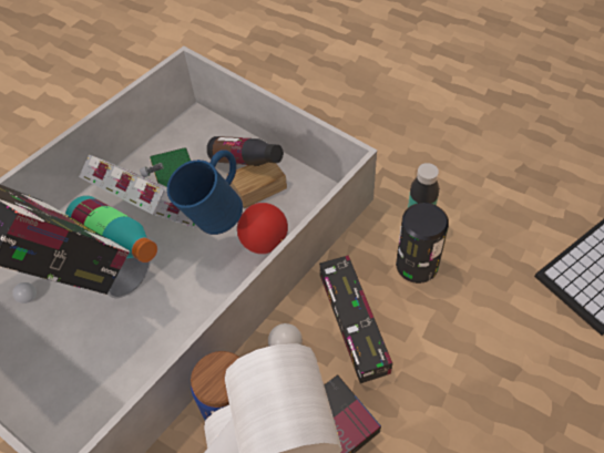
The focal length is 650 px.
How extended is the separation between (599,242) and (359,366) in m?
0.439

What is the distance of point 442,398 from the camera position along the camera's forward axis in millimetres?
861

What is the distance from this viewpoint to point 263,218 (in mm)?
953

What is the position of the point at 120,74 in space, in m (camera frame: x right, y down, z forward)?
(-0.344, -0.289, 1.269)

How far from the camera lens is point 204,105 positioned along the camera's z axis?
120.4 cm

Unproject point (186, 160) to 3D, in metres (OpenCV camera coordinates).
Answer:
(-0.184, -0.107, 1.063)

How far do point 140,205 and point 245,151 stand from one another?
0.670 feet

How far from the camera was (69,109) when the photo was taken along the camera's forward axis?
1218mm

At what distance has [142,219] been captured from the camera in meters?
1.058

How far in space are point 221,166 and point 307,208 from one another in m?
0.174

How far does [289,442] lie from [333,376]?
1.290 feet

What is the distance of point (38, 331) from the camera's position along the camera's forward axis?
94.8 centimetres

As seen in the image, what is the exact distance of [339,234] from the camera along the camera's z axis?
3.343 ft

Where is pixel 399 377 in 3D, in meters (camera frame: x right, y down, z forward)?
(0.134, 0.208, 0.882)

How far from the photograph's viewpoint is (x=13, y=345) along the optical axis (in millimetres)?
938

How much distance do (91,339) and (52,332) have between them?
5.7 cm

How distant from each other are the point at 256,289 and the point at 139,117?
42.1 centimetres

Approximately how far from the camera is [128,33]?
1342 mm
